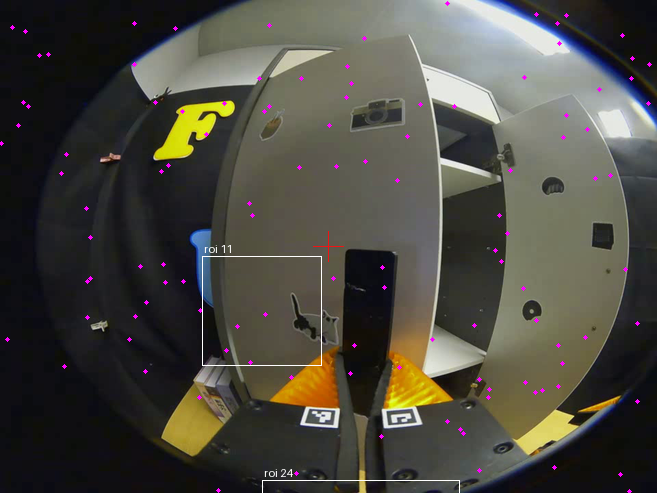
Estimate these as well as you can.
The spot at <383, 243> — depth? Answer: It's roughly 5.7 inches from the lens.
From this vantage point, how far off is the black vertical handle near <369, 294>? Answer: 4.7 inches.
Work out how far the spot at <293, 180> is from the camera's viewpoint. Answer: Roughly 6.9 inches from the viewpoint.
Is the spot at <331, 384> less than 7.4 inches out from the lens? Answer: yep
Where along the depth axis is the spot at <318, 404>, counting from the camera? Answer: The spot at <318, 404> sits about 2.9 inches away.
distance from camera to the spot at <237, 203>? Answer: Close to 8.1 inches.
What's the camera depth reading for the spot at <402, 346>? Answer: The camera is 5.4 inches from the spot at <402, 346>.
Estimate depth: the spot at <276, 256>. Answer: Its depth is about 7.3 inches.
